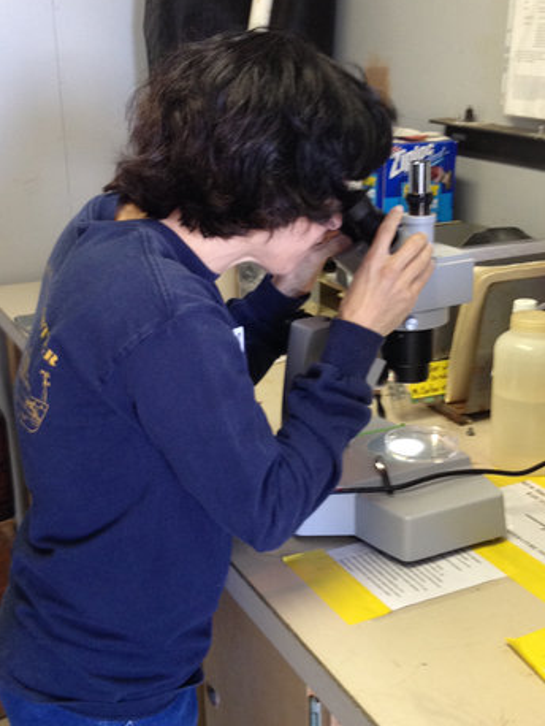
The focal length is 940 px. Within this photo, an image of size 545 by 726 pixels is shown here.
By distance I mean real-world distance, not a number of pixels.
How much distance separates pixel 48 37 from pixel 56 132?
22 cm

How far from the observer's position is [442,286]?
1.09 meters

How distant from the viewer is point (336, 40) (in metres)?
2.31

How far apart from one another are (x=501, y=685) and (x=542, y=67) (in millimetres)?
1239

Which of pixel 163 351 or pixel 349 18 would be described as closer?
pixel 163 351

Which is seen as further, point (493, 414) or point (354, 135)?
point (493, 414)

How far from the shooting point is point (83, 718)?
1002 mm

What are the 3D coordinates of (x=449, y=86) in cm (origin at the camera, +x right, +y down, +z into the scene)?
(37, -58, 197)

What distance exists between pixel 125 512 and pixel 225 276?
1.13 m

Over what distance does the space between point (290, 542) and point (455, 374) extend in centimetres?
46

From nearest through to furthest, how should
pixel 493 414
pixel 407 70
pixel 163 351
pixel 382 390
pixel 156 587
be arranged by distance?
1. pixel 163 351
2. pixel 156 587
3. pixel 493 414
4. pixel 382 390
5. pixel 407 70

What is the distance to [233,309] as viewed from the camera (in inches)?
49.6

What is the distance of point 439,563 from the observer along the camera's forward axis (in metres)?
1.06

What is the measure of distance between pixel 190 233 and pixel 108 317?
0.17 m

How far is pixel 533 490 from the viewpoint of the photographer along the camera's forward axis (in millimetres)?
1220

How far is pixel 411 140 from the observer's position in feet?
6.03

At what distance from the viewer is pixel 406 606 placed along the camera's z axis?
97 centimetres

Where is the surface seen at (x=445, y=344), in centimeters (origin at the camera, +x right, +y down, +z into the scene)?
(28, -3, 149)

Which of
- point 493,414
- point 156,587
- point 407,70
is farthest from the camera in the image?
point 407,70

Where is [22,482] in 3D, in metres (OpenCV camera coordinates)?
(-0.66, 0.32, 2.47)

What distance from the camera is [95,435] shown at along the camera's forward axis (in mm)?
886

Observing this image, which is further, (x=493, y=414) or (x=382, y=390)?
(x=382, y=390)

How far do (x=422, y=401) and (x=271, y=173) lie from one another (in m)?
0.71
